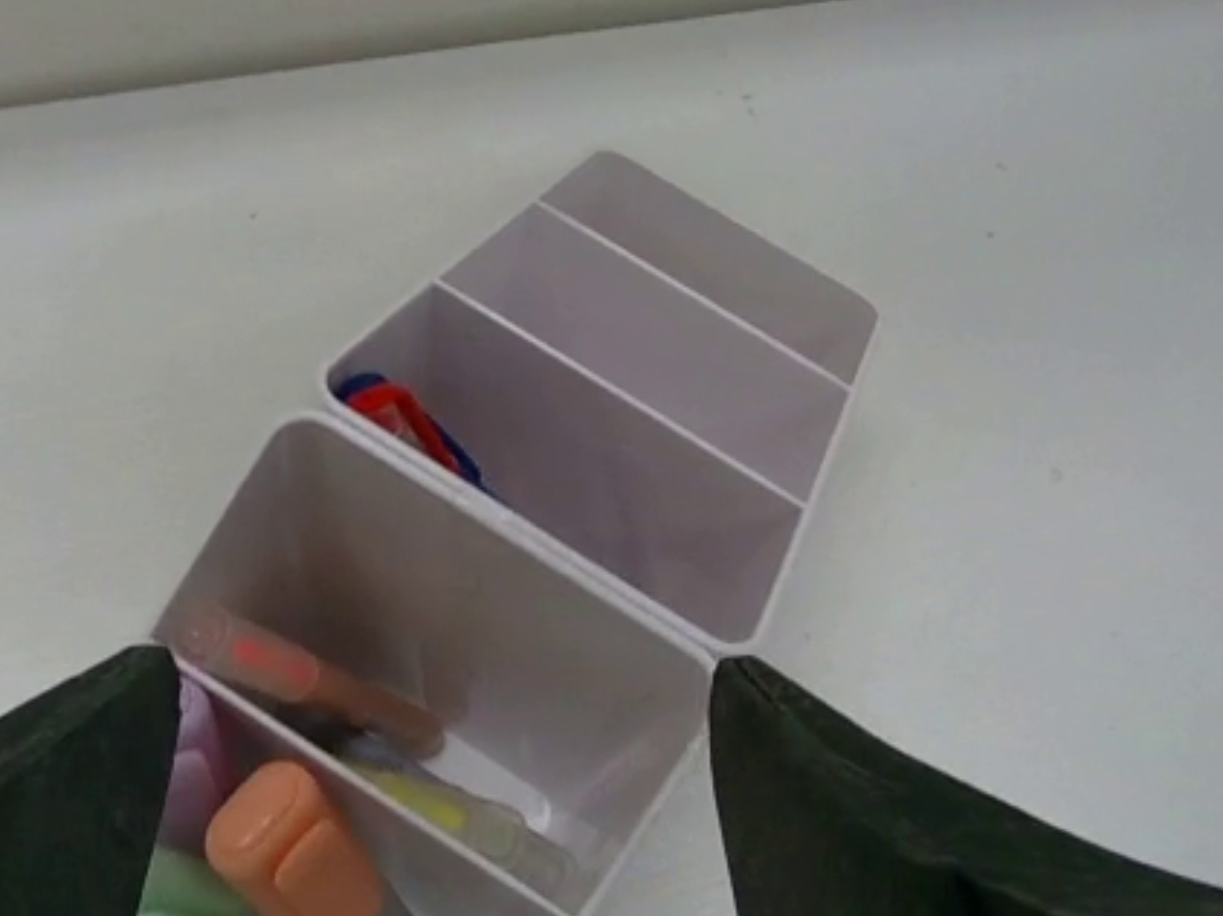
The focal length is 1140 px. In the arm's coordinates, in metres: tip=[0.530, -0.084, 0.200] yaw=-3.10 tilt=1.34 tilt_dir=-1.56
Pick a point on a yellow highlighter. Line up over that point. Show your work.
Yellow highlighter: pixel (494, 830)
Going straight down, the gripper lands at: (400, 783)
Offset right in the picture ≈ 0.019 m
Offset up in the picture ≈ -0.006 m
Picture right, in the arm's axes = (cos(yaw), sin(yaw)) = (cos(-3.10), sin(-3.10)) = (-0.999, -0.042)
Picture up, in the arm's axes = (-sin(yaw), cos(yaw)) = (0.042, -0.999)
Move = offset right * picture right + offset up * picture up = 0.019 * (-0.999, -0.042) + (-0.006) * (0.042, -0.999) = (-0.019, 0.005) m
New position = tip + move = (0.530, -0.084) + (-0.019, 0.005) = (0.511, -0.079) m
Length of the move = sqrt((-0.019)^2 + 0.005^2) = 0.01965 m
Already lined up (within 0.02 m)? 0.01965 < 0.02, so yes
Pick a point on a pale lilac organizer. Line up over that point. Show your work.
Pale lilac organizer: pixel (641, 369)
Going straight down, the gripper lands at: (400, 783)
Offset right in the picture ≈ 0.060 m
Offset up in the picture ≈ 0.117 m
Picture right, in the arm's axes = (cos(yaw), sin(yaw)) = (cos(-3.10), sin(-3.10)) = (-0.999, -0.042)
Picture up, in the arm's axes = (-sin(yaw), cos(yaw)) = (0.042, -0.999)
Move = offset right * picture right + offset up * picture up = 0.060 * (-0.999, -0.042) + 0.117 * (0.042, -0.999) = (-0.055, -0.119) m
New position = tip + move = (0.530, -0.084) + (-0.055, -0.119) = (0.475, -0.203) m
Length of the move = sqrt((-0.055)^2 + (-0.119)^2) = 0.131 m
Already lined up (within 0.02 m)? 0.131 >= 0.02, so no
